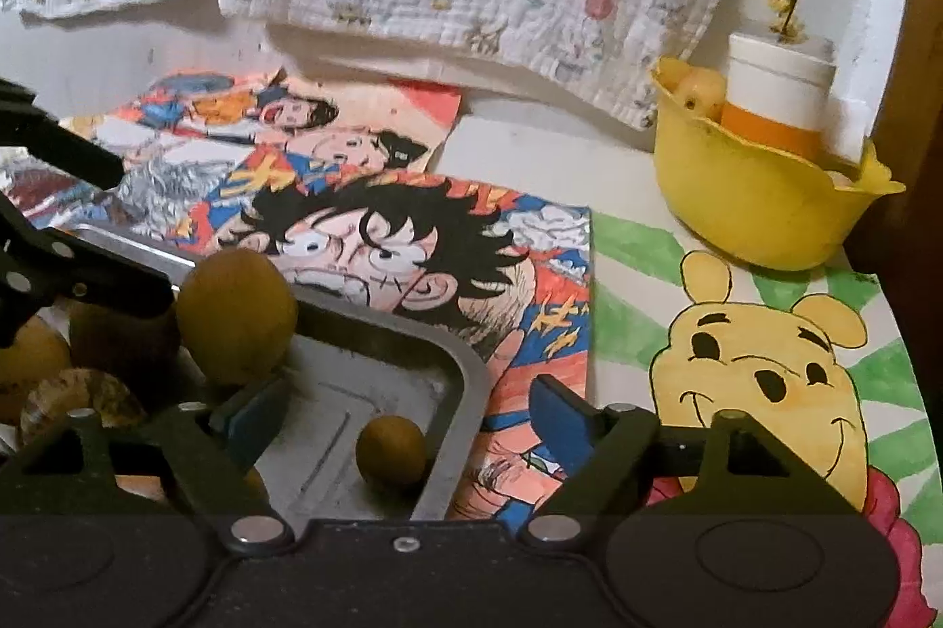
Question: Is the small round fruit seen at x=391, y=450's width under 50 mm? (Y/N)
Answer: Y

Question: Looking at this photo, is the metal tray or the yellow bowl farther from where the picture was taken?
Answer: the yellow bowl

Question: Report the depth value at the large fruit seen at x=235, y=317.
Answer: 194 mm

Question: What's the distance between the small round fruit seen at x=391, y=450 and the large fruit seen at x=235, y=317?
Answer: 81 mm

